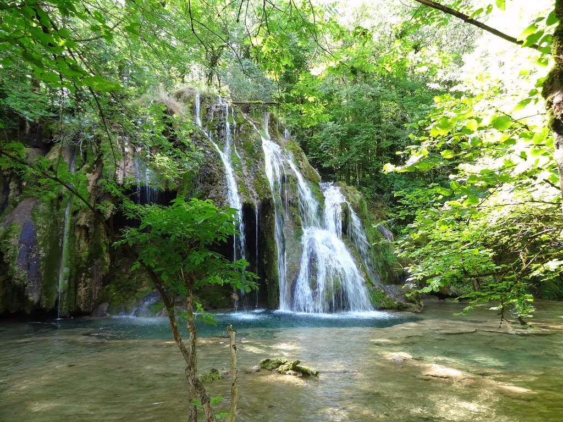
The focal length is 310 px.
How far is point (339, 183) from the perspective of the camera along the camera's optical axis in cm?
1516

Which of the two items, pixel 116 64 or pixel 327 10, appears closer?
pixel 327 10

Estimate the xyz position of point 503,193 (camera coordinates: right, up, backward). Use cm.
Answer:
(215, 17, -298)

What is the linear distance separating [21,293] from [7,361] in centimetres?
486

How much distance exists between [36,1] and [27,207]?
9.89 metres

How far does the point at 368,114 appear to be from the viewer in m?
18.5

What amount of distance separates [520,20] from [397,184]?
12.4 metres

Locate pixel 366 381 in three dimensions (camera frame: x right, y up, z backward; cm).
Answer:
(110, -221, -399)

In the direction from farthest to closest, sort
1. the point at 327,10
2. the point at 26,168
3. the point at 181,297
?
the point at 181,297 → the point at 327,10 → the point at 26,168

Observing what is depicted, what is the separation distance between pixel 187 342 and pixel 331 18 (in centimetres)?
569

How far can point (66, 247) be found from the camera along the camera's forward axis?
30.8ft

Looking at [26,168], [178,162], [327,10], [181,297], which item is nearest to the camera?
[26,168]

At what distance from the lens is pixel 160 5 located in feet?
11.0

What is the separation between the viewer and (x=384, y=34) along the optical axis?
1642 centimetres

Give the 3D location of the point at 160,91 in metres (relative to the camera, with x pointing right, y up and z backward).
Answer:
(-4.67, 4.62, -11.90)

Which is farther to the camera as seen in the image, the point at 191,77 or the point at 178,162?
the point at 191,77

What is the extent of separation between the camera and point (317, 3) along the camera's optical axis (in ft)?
12.0

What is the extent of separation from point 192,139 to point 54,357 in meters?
8.23

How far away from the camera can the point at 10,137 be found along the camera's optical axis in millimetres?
10266

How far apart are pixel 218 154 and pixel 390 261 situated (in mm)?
8312

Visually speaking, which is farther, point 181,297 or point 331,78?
point 331,78

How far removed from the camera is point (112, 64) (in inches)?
182

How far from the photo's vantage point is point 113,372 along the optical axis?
14.0 ft
